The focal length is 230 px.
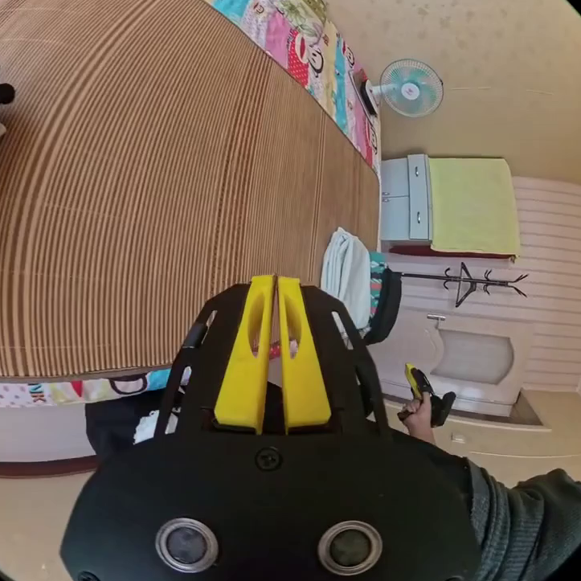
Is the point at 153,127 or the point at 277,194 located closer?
the point at 153,127

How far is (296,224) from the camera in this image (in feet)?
2.38

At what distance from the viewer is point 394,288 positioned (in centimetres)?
115.9

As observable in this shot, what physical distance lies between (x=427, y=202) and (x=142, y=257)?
2666 millimetres

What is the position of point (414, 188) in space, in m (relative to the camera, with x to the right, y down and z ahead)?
(1.418, -1.142, 2.190)

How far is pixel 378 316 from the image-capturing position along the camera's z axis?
1118mm

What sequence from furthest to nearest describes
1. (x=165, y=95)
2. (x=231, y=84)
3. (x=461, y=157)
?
(x=461, y=157), (x=231, y=84), (x=165, y=95)

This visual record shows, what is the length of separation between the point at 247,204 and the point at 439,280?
277.2 cm

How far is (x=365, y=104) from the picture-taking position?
121.2 cm

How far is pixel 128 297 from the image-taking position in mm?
351

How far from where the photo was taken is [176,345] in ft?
1.44

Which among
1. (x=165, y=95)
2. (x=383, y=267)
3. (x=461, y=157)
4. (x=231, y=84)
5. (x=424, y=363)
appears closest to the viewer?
(x=165, y=95)

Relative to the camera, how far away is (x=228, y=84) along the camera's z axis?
428 mm

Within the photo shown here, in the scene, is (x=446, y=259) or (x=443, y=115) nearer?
(x=443, y=115)

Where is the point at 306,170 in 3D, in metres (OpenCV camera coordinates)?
(0.061, -0.427, 0.739)

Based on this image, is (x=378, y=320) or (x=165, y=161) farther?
(x=378, y=320)

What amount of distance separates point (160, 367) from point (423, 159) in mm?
2986

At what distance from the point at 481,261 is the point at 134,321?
3183 mm

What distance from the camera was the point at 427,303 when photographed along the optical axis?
2642mm

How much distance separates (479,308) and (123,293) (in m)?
3.29

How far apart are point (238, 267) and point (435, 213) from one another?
254.1 cm

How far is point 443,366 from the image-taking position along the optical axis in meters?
2.59

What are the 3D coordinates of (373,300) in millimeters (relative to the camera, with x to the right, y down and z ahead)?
(420, 54, 1101)
